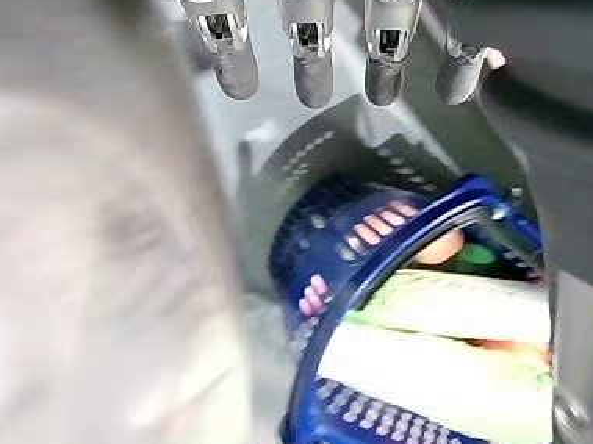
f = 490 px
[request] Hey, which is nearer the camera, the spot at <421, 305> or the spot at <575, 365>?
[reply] The spot at <575, 365>
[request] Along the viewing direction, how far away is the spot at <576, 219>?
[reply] 2.3 inches
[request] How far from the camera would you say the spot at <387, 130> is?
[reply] 28.2 inches
